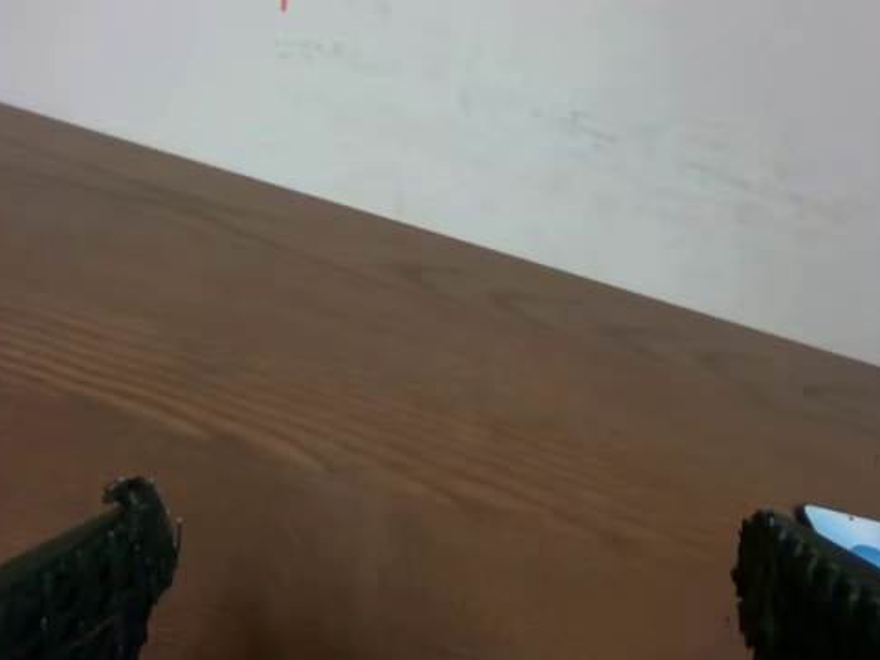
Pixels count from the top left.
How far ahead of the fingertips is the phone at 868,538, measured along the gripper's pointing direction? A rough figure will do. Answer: Around 0.21 m.
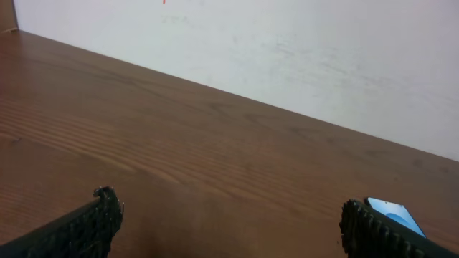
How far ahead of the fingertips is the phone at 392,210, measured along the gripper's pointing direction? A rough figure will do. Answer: Around 0.21 m.
